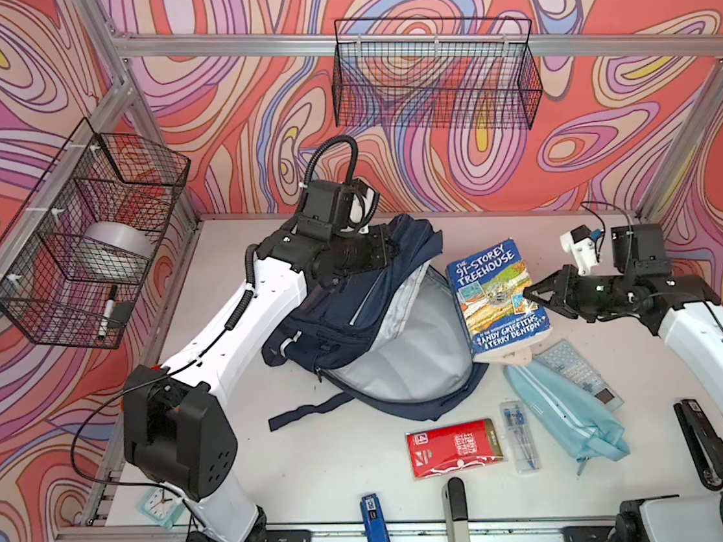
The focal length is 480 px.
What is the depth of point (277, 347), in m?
0.912
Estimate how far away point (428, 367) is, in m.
0.933
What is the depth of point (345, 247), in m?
0.692
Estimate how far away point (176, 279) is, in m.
1.164
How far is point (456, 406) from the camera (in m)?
0.872
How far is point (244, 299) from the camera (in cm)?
51.7
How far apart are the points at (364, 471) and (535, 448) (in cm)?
30.7
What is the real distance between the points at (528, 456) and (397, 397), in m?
0.254
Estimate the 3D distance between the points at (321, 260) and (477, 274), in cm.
36.4
